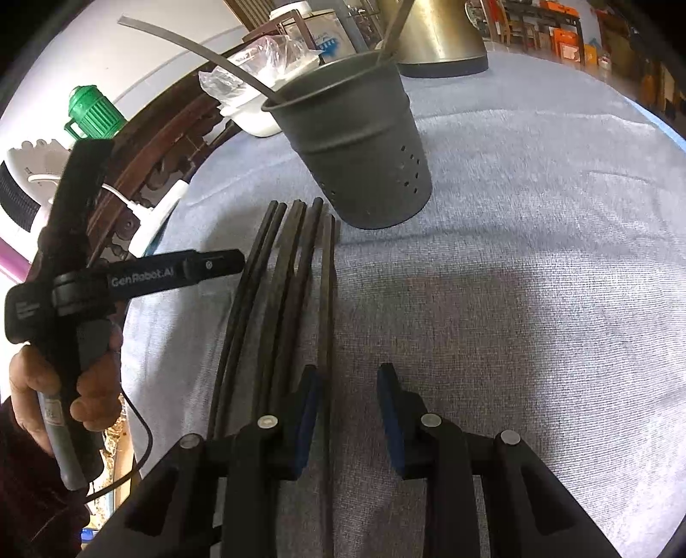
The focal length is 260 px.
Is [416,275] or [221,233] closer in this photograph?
[416,275]

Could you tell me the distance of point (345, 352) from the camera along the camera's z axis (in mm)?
141

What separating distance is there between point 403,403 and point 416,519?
6.5 cm

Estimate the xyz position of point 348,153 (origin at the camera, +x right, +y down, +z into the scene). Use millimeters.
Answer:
(0, -75, 118)

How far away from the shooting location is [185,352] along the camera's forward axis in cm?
19.7

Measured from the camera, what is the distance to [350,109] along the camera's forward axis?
0.095 m

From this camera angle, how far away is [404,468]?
6.3 cm

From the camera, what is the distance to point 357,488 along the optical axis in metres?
0.106

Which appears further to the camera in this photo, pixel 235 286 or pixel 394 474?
pixel 235 286

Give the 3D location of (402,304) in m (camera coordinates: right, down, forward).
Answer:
(0.030, 0.001, 0.140)

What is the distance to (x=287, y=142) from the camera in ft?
0.988

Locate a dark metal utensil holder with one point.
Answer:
(355,150)

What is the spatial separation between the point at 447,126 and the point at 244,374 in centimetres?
27.2

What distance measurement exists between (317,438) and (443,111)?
0.309 m

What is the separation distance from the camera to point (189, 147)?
0.407 metres

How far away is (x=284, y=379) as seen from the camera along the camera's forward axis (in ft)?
0.471

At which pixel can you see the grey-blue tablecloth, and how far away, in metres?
[514,300], 0.116 metres

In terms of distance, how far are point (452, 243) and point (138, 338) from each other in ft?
1.145

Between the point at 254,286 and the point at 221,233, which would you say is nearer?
the point at 254,286
